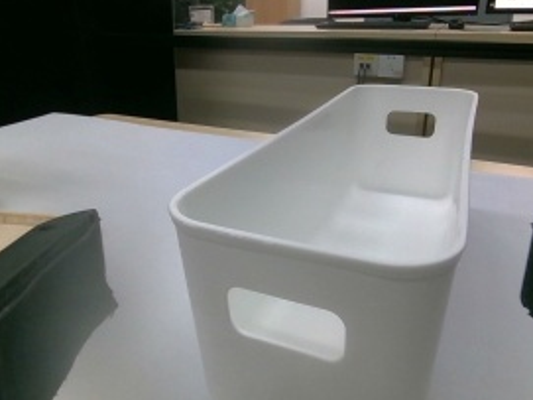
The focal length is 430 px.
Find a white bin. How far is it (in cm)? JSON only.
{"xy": [323, 225], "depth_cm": 32.3}
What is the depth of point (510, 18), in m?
1.562
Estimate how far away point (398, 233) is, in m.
0.320
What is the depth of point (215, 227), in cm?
13.7
